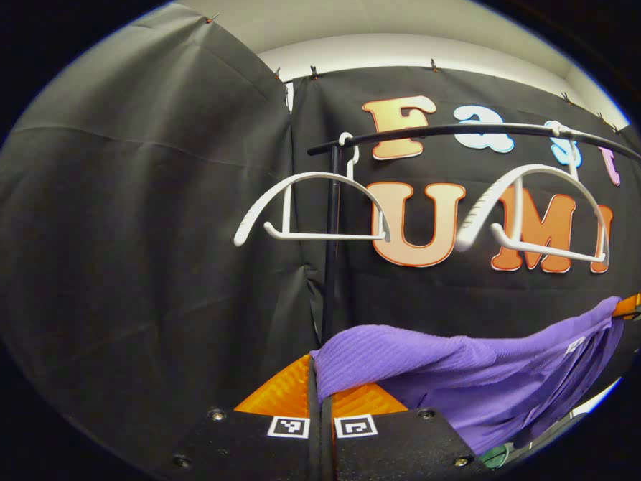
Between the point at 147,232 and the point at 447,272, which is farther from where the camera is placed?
the point at 447,272

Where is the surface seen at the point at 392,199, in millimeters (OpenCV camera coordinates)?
(238, -157, 728)

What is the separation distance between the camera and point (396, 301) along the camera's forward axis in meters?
0.76

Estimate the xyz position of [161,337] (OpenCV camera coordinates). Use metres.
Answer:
(-0.286, 0.194, 0.304)

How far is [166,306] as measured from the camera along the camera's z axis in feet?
1.08

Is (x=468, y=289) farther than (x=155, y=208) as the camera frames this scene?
Yes

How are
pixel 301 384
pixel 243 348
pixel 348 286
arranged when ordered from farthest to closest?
1. pixel 348 286
2. pixel 243 348
3. pixel 301 384

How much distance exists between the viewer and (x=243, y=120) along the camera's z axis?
56.9 centimetres

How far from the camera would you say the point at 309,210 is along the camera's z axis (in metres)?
0.85

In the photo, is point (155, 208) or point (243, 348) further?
point (243, 348)

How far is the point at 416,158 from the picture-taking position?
67.2 centimetres

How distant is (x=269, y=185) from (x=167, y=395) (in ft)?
2.30

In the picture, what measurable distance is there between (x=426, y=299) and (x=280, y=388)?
0.75 m

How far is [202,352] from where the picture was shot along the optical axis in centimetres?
38.8

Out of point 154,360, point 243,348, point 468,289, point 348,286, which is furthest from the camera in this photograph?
point 348,286

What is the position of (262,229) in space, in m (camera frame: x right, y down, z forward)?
(-0.170, -0.038, 0.654)

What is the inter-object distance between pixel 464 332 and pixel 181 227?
91.9 centimetres

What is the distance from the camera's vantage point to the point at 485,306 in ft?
2.00

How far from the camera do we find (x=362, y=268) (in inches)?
32.23

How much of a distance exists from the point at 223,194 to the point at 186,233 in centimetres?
15.6

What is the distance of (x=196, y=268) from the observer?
0.41 metres

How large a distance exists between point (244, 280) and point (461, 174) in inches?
29.28

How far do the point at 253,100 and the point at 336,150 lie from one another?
508mm
